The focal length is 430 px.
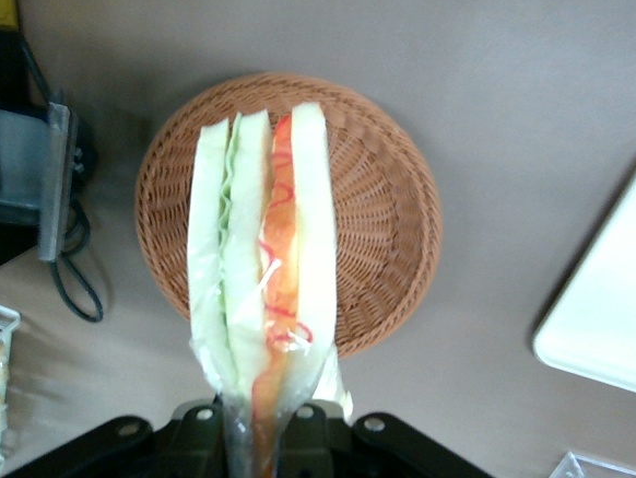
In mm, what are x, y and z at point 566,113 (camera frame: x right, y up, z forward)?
(226, 114, 384)

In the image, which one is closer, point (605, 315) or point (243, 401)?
point (243, 401)

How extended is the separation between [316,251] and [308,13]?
0.31 metres

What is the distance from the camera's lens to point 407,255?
0.42 meters

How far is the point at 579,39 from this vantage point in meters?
0.36

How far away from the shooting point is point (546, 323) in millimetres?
463

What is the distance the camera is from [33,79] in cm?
42.3

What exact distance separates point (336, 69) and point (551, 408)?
0.47 metres

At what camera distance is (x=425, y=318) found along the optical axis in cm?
48.7

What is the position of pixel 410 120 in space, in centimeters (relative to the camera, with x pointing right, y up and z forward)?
(8.7, 11.2, 40.1)

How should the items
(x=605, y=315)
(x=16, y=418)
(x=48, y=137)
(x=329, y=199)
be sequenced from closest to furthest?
(x=329, y=199) < (x=48, y=137) < (x=605, y=315) < (x=16, y=418)

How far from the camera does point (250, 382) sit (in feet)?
0.40

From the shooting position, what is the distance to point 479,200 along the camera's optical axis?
0.42 m

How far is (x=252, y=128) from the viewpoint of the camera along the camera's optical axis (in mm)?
166

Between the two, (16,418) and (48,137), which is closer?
(48,137)

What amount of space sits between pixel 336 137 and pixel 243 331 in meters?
0.30

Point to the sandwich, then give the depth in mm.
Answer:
[260,288], 132 mm

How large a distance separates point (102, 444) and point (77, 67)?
1.398ft
